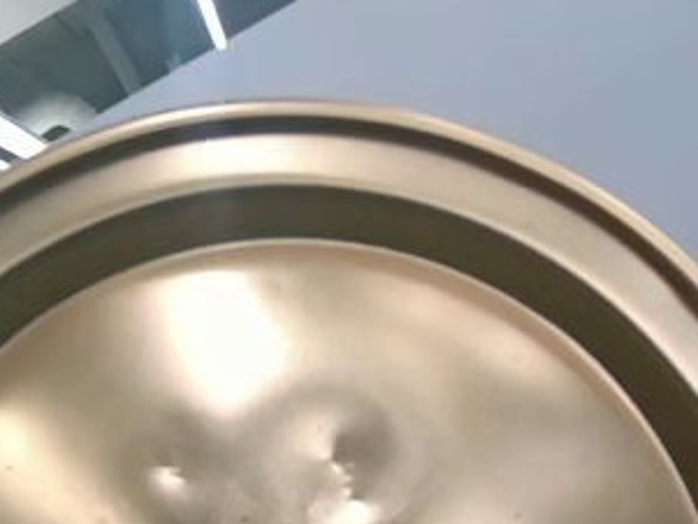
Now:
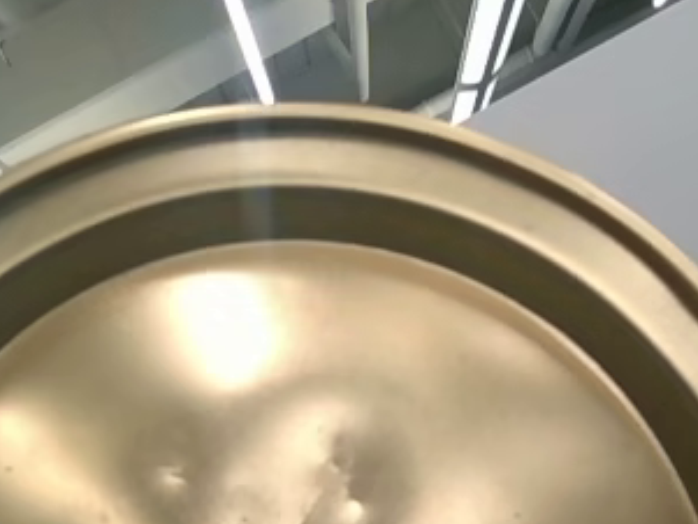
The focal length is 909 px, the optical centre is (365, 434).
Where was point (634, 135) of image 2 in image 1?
out of view
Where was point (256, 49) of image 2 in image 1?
out of view
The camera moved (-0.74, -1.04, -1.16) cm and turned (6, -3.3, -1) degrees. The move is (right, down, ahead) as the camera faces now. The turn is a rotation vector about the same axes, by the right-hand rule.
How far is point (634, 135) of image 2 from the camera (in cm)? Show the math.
Same point in image 1: out of view, so can't triangulate
Depth: about 34.0 cm
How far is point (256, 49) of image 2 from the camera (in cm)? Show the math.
Same point in image 1: out of view, so can't triangulate
Depth: about 150.8 cm
